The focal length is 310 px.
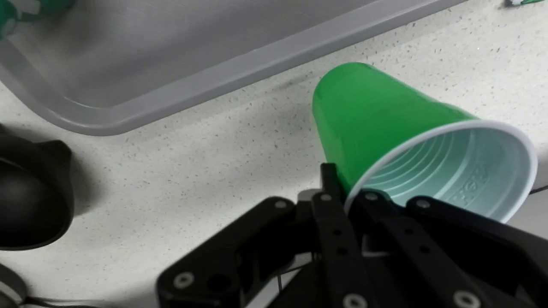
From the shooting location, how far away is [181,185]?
350 millimetres

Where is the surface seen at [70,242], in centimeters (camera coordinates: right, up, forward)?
(-25.6, -11.4, 38.9)

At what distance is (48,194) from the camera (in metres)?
0.310

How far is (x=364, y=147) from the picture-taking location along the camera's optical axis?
0.136 metres

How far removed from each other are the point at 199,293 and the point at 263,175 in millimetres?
274

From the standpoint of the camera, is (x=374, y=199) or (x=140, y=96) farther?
(x=140, y=96)

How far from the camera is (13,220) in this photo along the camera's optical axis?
302 mm

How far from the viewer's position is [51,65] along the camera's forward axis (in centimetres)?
25.2

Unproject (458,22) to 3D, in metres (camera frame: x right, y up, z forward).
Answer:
(0.156, 0.110, 0.268)

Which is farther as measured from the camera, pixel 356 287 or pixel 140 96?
pixel 140 96

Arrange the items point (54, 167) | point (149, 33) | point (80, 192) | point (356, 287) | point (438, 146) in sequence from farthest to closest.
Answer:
point (80, 192) → point (54, 167) → point (149, 33) → point (438, 146) → point (356, 287)

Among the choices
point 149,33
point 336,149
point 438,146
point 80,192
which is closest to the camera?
point 336,149

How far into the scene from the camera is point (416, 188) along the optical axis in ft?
0.629

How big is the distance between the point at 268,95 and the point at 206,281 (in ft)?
0.744

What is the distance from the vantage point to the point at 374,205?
12.2 centimetres

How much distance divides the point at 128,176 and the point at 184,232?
108mm

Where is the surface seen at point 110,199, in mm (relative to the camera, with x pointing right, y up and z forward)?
(-188, -56, 352)

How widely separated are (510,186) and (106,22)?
11.08 inches

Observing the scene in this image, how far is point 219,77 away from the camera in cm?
26.4

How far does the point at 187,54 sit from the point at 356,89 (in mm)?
151

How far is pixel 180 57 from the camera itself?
25.9 cm

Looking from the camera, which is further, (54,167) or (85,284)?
(85,284)

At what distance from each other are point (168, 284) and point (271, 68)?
20.5 cm
